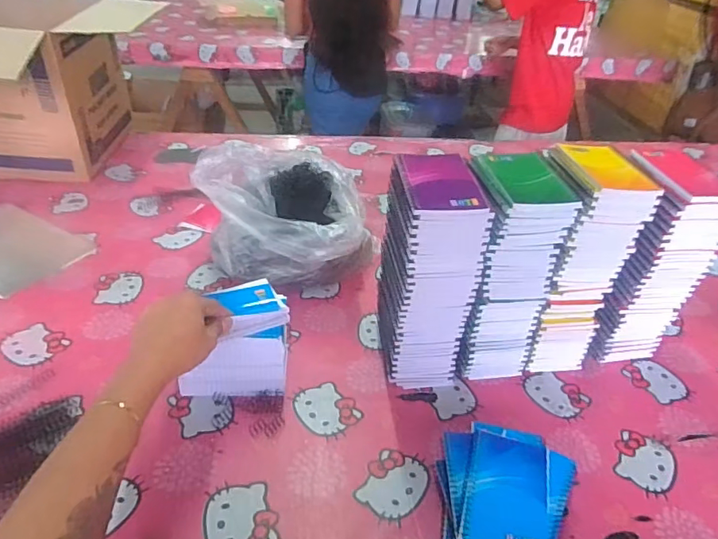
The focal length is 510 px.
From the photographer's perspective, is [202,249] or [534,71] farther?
[534,71]

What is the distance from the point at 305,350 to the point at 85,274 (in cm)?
40.2

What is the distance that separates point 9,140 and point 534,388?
109.1 cm

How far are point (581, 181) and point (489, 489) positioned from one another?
14.61 inches

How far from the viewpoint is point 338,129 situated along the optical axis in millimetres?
2103

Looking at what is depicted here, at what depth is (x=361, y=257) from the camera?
0.921 metres

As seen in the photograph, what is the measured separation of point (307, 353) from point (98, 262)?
413mm

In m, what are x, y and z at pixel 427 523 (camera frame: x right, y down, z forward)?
(0.075, 0.276, 0.553)

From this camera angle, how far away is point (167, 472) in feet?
1.922

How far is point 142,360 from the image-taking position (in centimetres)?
47.4

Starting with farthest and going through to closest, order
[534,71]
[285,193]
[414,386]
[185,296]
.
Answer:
[534,71] → [285,193] → [414,386] → [185,296]

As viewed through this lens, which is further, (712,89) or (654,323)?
(712,89)

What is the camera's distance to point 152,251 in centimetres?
91.6

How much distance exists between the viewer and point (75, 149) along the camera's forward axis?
3.428 feet

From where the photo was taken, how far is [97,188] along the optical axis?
1.084m

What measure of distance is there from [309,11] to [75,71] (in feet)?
3.743

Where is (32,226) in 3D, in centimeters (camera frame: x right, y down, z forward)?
(-60.5, -8.0, 96.4)

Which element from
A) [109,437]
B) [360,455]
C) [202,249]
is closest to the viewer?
[109,437]

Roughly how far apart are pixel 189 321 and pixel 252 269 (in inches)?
11.24

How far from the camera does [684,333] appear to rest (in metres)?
0.829

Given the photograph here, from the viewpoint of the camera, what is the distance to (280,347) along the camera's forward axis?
2.125 ft

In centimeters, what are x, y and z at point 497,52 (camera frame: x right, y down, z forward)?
(60.2, -93.9, 220.1)

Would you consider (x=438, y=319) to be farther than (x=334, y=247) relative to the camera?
No
